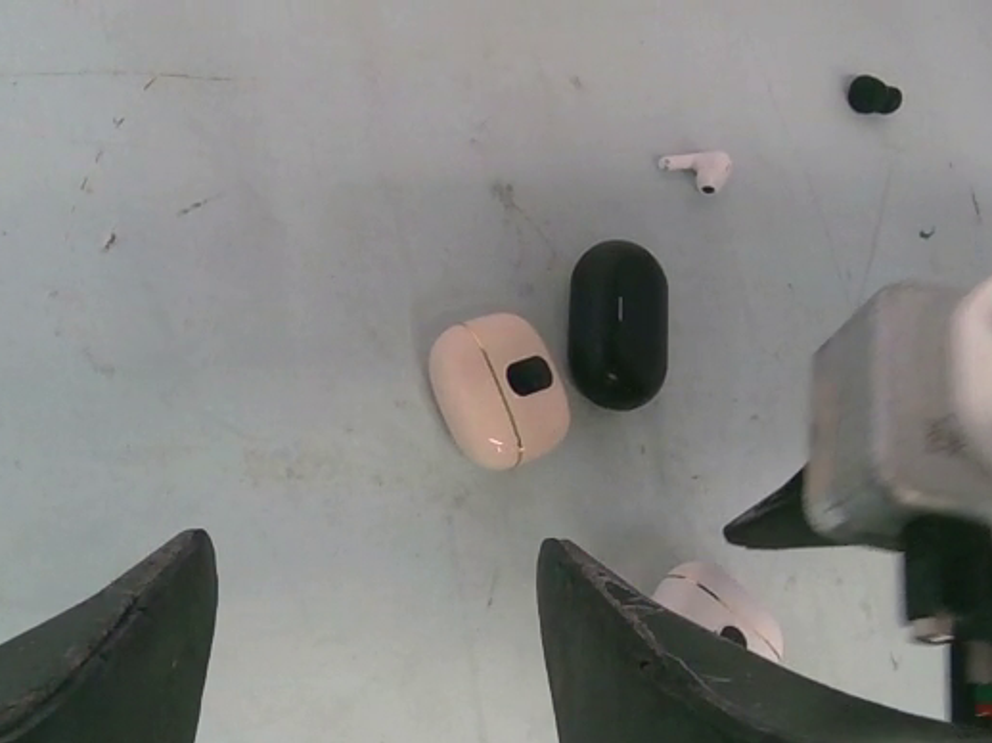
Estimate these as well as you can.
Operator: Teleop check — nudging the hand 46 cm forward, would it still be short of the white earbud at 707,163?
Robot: No.
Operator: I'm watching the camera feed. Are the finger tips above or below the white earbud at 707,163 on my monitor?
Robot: Below.
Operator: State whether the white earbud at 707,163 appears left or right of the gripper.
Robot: right
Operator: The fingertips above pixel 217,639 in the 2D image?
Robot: Yes.
